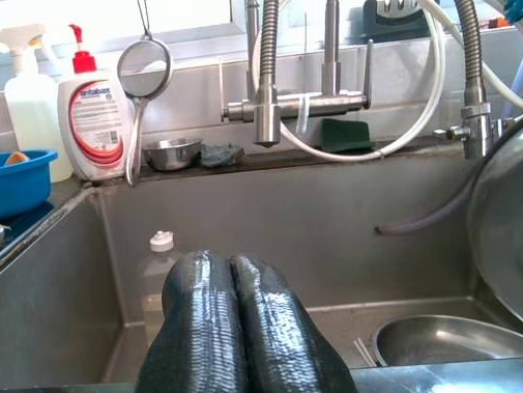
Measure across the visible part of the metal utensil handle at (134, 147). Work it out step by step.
Actual span ≈ 11.8 cm
Edge pixels: (130, 184), (140, 98)
Apparent span = √((140 - 130)² + (184 - 98)²) = 87 px
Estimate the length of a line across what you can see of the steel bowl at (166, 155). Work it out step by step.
Actual span ≈ 7.6 cm
Edge pixels: (144, 158), (200, 151)
Apparent span = √((200 - 144)² + (158 - 151)²) = 56 px
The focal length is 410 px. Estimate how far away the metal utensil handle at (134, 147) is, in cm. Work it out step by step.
Distance = focal length × actual span / apparent span = 410 × 11.8 / 87 = 55.6 cm
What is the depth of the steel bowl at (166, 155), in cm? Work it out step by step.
Distance = focal length × actual span / apparent span = 410 × 7.6 / 56 = 55.6 cm
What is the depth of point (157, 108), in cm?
58.1
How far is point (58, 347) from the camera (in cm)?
40.1
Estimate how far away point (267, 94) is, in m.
0.36
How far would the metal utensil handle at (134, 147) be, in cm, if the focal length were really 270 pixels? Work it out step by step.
Distance = focal length × actual span / apparent span = 270 × 11.8 / 87 = 36.6 cm
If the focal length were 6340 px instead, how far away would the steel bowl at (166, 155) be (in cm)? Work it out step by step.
Distance = focal length × actual span / apparent span = 6340 × 7.6 / 56 = 860.4 cm
